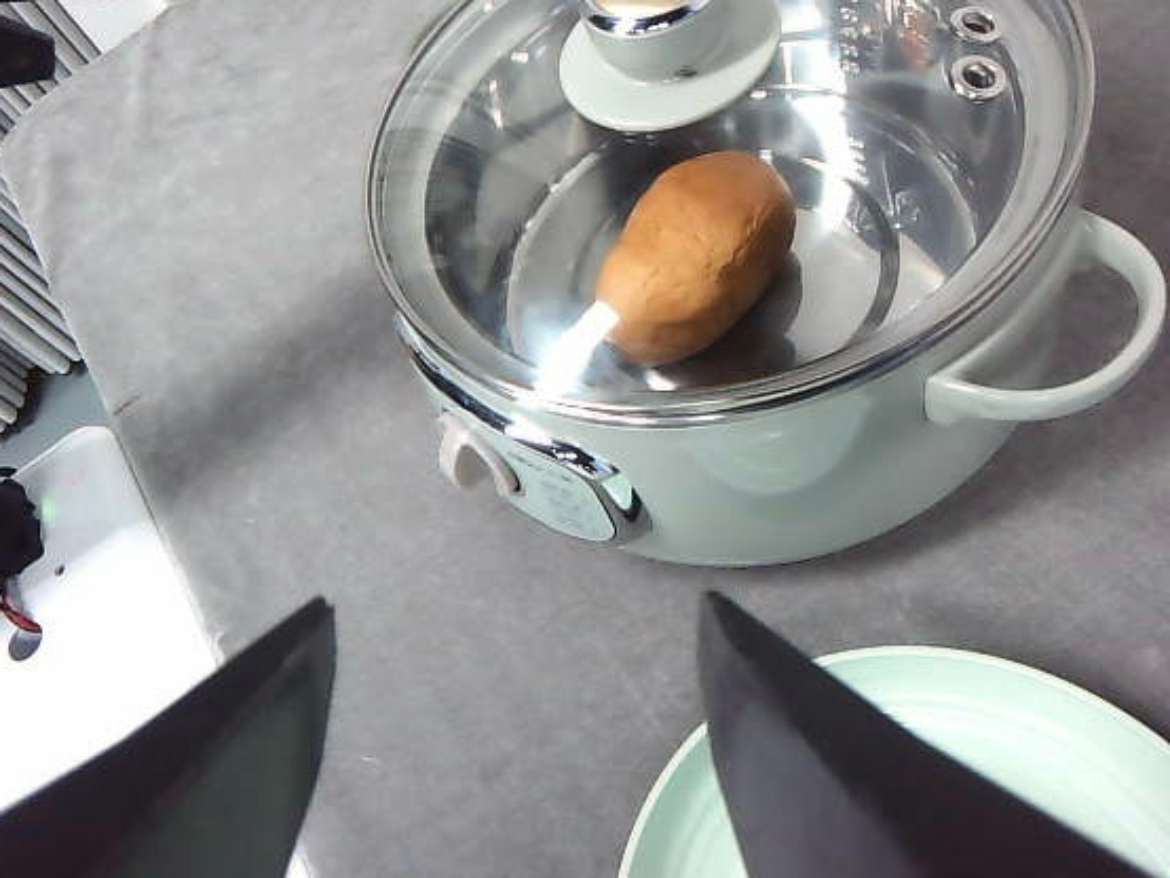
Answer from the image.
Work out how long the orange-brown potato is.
3.5 inches

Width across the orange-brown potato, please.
2.3 inches

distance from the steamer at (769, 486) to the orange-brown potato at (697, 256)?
3.6 inches

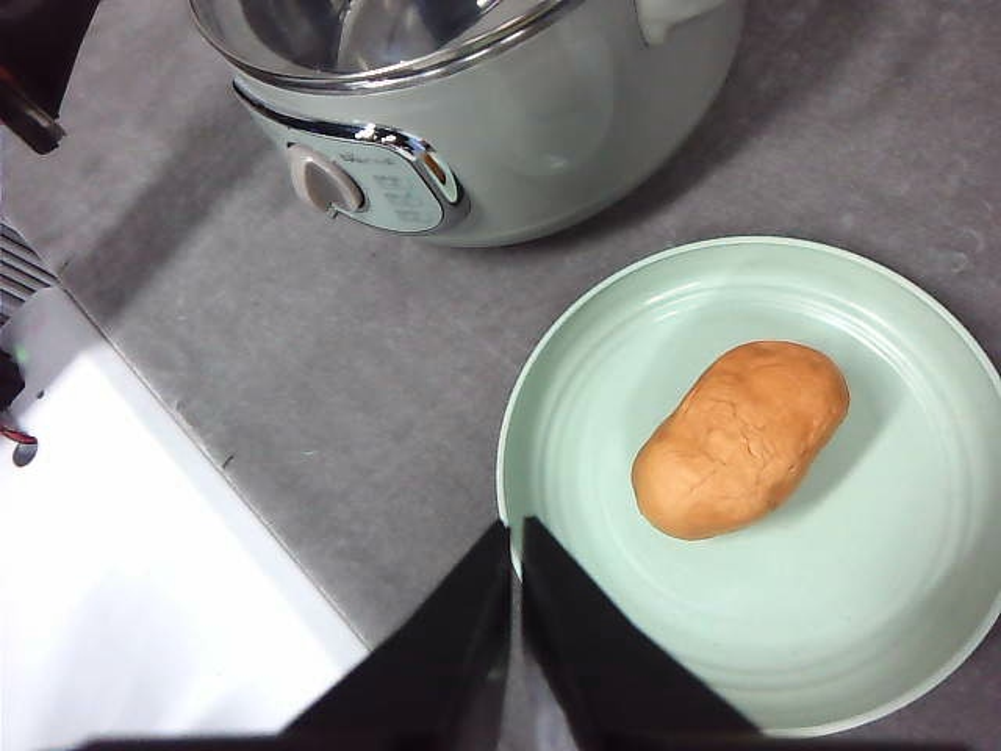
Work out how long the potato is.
3.5 inches

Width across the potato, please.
2.0 inches

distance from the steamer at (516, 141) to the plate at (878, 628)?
9.1 inches

